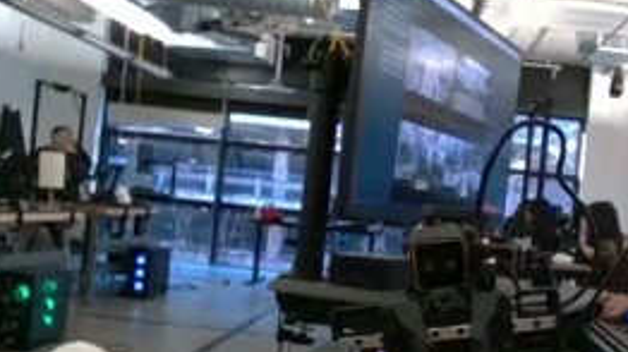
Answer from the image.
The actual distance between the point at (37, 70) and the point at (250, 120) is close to one hundred fifty-seven centimetres.
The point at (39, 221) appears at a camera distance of five hundred fourteen centimetres.
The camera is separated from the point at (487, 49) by one hundred sixty centimetres.
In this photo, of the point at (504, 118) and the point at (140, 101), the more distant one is the point at (140, 101).
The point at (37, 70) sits six hundred nineteen centimetres from the camera.
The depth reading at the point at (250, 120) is six hundred eighteen centimetres.
